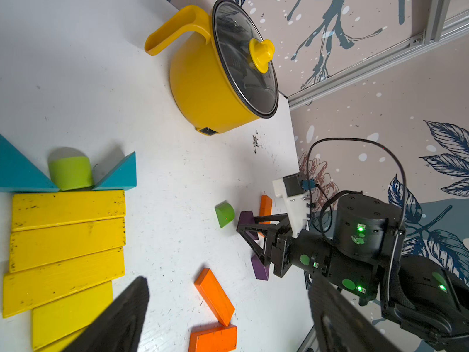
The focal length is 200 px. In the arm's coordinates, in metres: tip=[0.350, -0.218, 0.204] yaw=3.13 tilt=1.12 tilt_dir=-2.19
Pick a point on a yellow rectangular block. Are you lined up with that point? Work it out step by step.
Yellow rectangular block: pixel (39, 247)
Spot straight below the gripper: (96, 268)
Error right in the image ≈ -0.048 m
Error up in the image ≈ 0.017 m
Image right, in the arm's axes = (cos(yaw), sin(yaw)) = (cos(3.13), sin(3.13)) = (-1.000, 0.012)
Image up, in the arm's axes = (-sin(yaw), cos(yaw)) = (-0.012, -1.000)
Move = error right × image right + error up × image up = -0.048 × (-1.000, 0.012) + 0.017 × (-0.012, -1.000) = (0.048, -0.018) m
New position = tip + move = (0.350, -0.218) + (0.048, -0.018) = (0.398, -0.236) m
Length of the move = √(0.048² + (-0.018)²) = 0.051 m
Lined up (within 0.02 m)? 0.051 ≥ 0.02, so no
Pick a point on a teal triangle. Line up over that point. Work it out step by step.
Teal triangle: pixel (17, 176)
Spot straight below the gripper: (96, 268)
Error right in the image ≈ -0.077 m
Error up in the image ≈ 0.067 m
Image right, in the arm's axes = (cos(yaw), sin(yaw)) = (cos(3.13), sin(3.13)) = (-1.000, 0.012)
Image up, in the arm's axes = (-sin(yaw), cos(yaw)) = (-0.012, -1.000)
Move = error right × image right + error up × image up = -0.077 × (-1.000, 0.012) + 0.067 × (-0.012, -1.000) = (0.076, -0.068) m
New position = tip + move = (0.350, -0.218) + (0.076, -0.068) = (0.426, -0.286) m
Length of the move = √(0.076² + (-0.068)²) = 0.102 m
Lined up before moving (within 0.02 m)? 0.102 ≥ 0.02, so no
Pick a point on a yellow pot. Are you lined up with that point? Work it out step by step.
Yellow pot: pixel (224, 87)
Spot straight below the gripper: (96, 268)
Error right in the image ≈ 0.079 m
Error up in the image ≈ 0.211 m
Image right, in the arm's axes = (cos(yaw), sin(yaw)) = (cos(3.13), sin(3.13)) = (-1.000, 0.012)
Image up, in the arm's axes = (-sin(yaw), cos(yaw)) = (-0.012, -1.000)
Move = error right × image right + error up × image up = 0.079 × (-1.000, 0.012) + 0.211 × (-0.012, -1.000) = (-0.082, -0.210) m
New position = tip + move = (0.350, -0.218) + (-0.082, -0.210) = (0.268, -0.428) m
Length of the move = √((-0.082)² + (-0.210)²) = 0.225 m
Lined up (within 0.02 m)? 0.225 ≥ 0.02, so no
